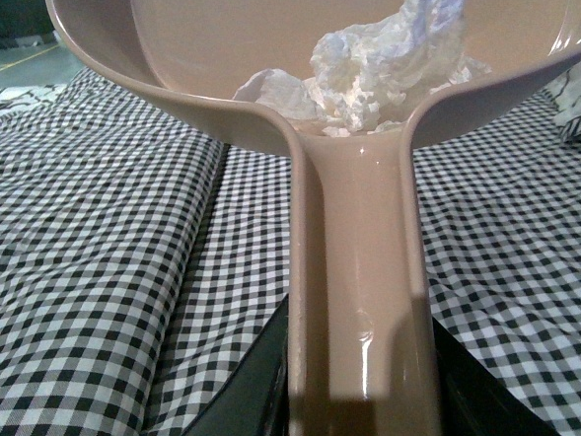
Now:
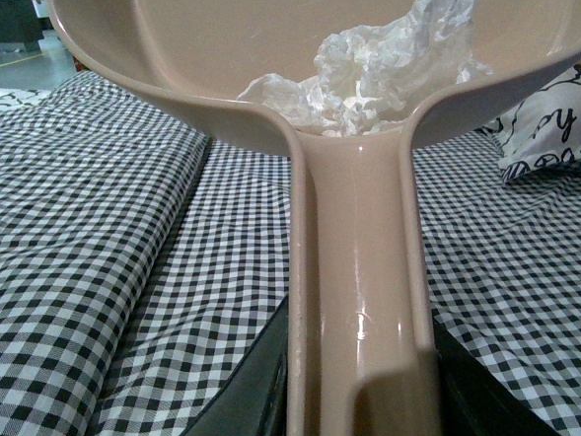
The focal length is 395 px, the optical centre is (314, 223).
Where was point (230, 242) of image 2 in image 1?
[263, 236]
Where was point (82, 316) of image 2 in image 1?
[114, 344]
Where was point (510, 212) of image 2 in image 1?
[574, 177]
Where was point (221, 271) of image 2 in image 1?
[257, 272]
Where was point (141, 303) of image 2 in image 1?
[176, 314]
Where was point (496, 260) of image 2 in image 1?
[562, 234]
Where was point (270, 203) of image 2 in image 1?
hidden
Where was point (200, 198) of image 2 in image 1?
[227, 188]
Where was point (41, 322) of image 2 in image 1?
[71, 355]
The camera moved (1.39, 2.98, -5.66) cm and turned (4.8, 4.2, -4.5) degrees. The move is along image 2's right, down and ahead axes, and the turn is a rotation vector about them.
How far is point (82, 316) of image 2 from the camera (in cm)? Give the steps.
Same point in image 1: (114, 344)
Lens distortion: small
Without the rotation = (114, 344) rotated by (-4.8, -4.2, 4.5) degrees = (59, 369)
Disparity in y = 369 − 316 = 53 px
Pixels from centre = 369 − 223 = 146 px
Depth = (focal length × move down − pixels from centre × move ahead) / disparity = (395 × 2.98 − 146 × (-5.66)) / 53 = (1177.1 − (-826.36)) / 53 = 2003.46 / 53 = 37.8 cm
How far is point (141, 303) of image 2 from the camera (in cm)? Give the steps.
Same point in image 1: (176, 314)
Lens distortion: small
Without the rotation = (176, 314) rotated by (-4.8, -4.2, 4.5) degrees = (131, 340)
Disparity in y = 340 − 303 = 37 px
Pixels from centre = 340 − 223 = 117 px
Depth = (focal length × move down − pixels from centre × move ahead) / disparity = (395 × 2.98 − 117 × (-5.66)) / 37 = (1177.1 − (-662.22)) / 37 = 1839.32 / 37 = 49.7 cm
